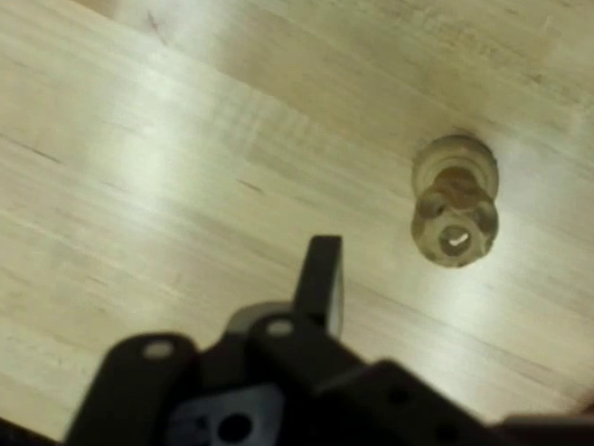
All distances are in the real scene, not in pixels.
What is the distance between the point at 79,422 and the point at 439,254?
111mm

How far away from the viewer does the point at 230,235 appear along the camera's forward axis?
0.858 ft

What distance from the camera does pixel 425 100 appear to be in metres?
0.225

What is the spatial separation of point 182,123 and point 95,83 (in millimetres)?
34

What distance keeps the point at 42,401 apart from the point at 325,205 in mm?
156

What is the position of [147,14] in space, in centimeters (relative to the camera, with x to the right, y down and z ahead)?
(-5.1, -7.2, 23.8)

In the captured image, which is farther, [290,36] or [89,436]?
[290,36]

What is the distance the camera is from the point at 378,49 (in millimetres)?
223

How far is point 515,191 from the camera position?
22.9cm

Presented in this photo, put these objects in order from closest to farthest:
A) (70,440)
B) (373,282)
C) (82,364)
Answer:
(70,440) → (373,282) → (82,364)

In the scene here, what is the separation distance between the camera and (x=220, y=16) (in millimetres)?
232

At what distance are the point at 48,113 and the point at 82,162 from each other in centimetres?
2.1

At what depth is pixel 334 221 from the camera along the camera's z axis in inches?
9.81

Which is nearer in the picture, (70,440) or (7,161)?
(70,440)

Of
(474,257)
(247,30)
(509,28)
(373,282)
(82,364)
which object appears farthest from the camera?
(82,364)

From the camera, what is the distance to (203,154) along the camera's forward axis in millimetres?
252

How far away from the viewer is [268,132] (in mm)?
243

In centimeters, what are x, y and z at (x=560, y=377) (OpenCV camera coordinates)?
(10.3, 6.1, 25.0)

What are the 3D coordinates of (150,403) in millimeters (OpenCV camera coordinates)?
(-20, 25, 99)

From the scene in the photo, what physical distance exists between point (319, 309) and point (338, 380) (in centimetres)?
3.0

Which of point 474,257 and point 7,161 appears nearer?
point 474,257

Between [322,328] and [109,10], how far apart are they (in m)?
0.165

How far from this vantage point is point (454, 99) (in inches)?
8.76
